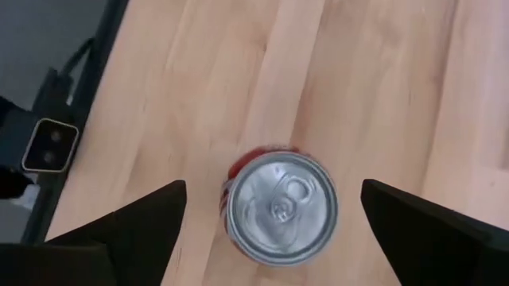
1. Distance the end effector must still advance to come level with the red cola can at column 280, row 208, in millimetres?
Approximately 9mm.
